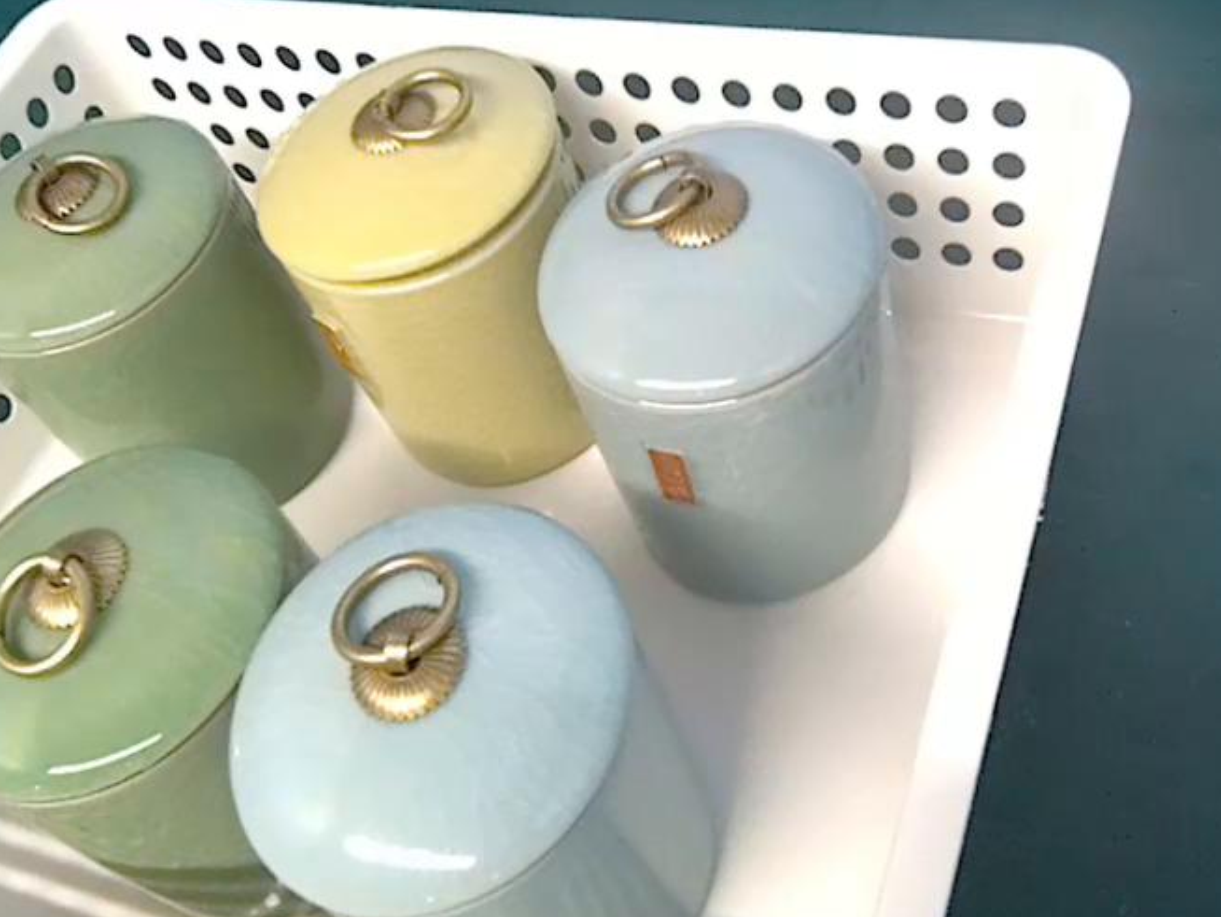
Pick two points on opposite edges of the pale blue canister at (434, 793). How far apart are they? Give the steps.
Actual size ≈ 7.7 cm
Opposite edges: (272, 868), (660, 689)
Size in the image = √((660 - 272)² + (868 - 689)²) = 427 px
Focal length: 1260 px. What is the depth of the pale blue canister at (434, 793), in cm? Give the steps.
Depth = focal length · actual size / size in the image = 1260 · 7.7 / 427 = 22.7 cm
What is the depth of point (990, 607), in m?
0.242
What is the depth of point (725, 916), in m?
0.302
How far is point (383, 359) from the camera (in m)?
0.328
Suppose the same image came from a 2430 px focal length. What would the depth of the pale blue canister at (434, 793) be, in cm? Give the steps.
Depth = focal length · actual size / size in the image = 2430 · 7.7 / 427 = 43.8 cm
